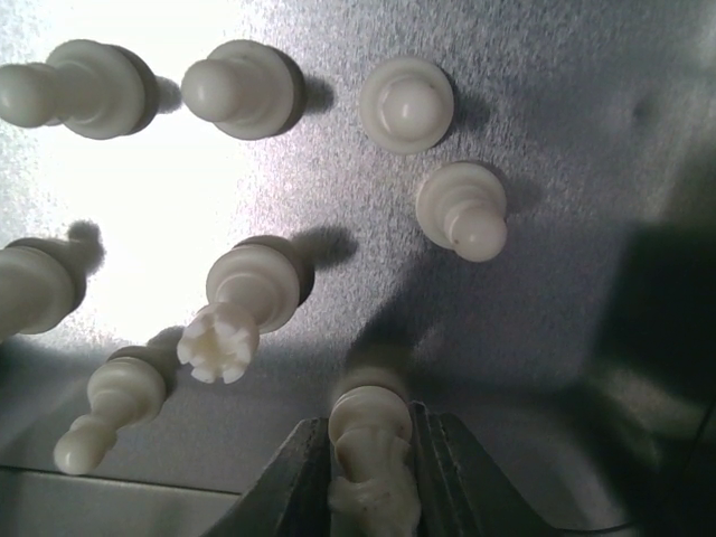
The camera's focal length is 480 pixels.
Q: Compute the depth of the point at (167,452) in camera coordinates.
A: 0.117 m
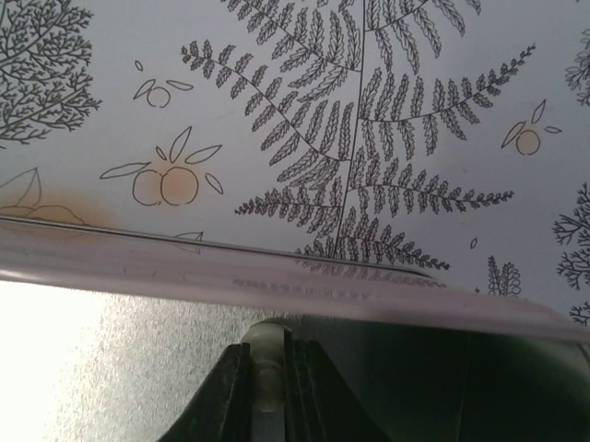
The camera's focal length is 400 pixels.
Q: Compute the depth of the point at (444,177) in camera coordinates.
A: 0.115 m
